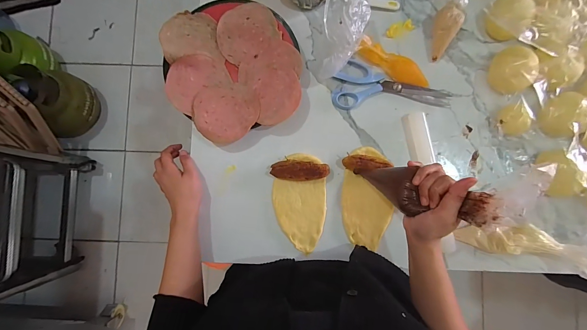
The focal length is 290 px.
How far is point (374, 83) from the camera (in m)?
0.470
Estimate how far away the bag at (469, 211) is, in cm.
36.2
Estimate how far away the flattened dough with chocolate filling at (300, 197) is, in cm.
45.8
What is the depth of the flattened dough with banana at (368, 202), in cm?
45.9
